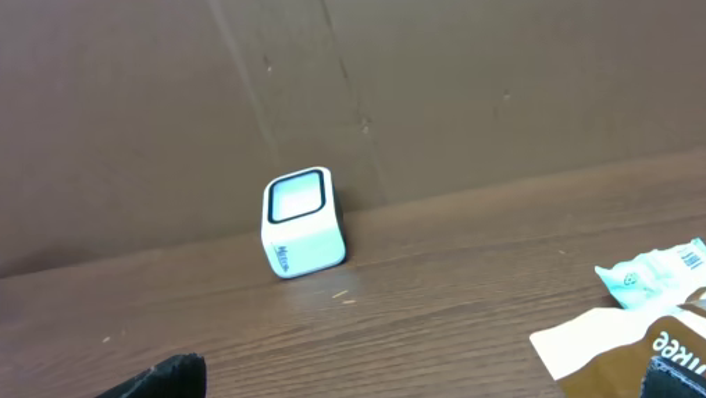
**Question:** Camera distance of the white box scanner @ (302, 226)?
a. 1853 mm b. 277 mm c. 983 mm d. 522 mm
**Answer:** d.

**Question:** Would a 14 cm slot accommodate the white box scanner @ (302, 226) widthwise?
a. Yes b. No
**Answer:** a.

